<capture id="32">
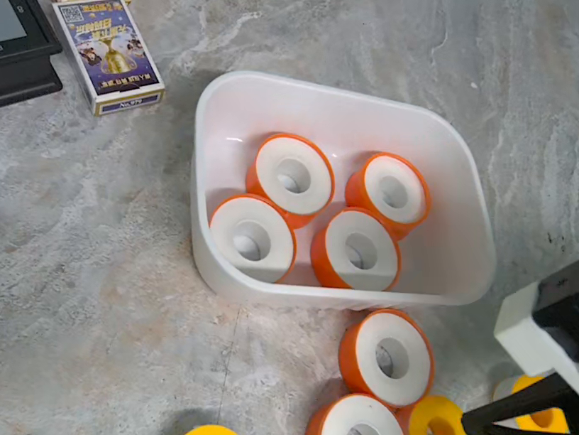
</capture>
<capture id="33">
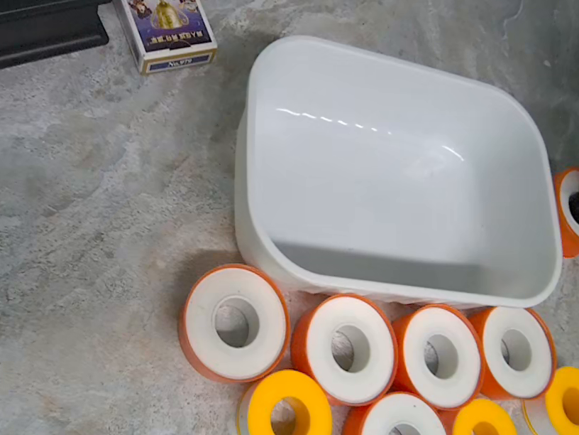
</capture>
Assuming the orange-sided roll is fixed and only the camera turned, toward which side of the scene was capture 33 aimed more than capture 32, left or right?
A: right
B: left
B: left

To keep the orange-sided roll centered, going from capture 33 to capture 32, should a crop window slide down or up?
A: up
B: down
A: up

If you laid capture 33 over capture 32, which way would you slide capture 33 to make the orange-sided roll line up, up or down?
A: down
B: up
B: up

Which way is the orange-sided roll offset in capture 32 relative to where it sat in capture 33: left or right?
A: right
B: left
B: left

